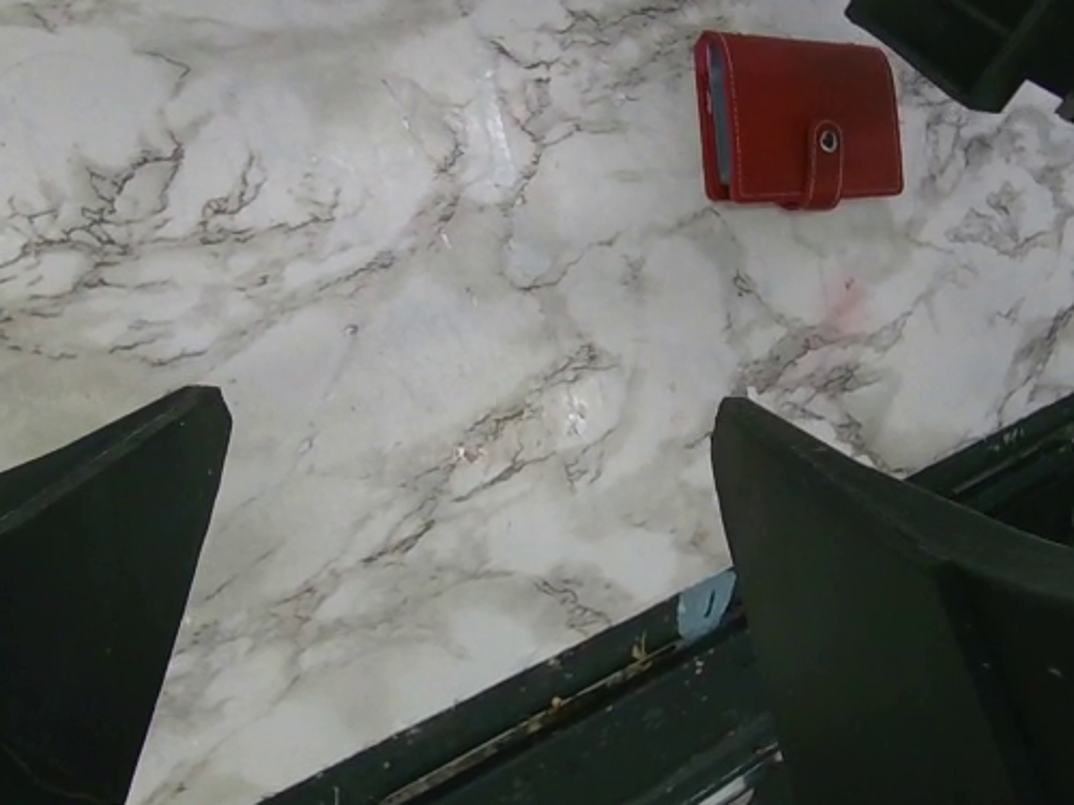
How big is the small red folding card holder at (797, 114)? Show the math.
Actual size ≈ 7.7 cm
Edge pixels: (800, 41), (800, 209)
Apparent size = 209 - 41 = 168 px
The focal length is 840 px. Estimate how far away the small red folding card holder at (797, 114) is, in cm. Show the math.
Distance from the camera = focal length * actual size / apparent size = 840 * 7.7 / 168 = 38.5 cm
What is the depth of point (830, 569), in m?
0.095
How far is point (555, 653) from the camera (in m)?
0.340
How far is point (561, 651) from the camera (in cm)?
34.1
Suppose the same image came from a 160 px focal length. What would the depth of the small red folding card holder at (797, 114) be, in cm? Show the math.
Distance from the camera = focal length * actual size / apparent size = 160 * 7.7 / 168 = 7.3 cm
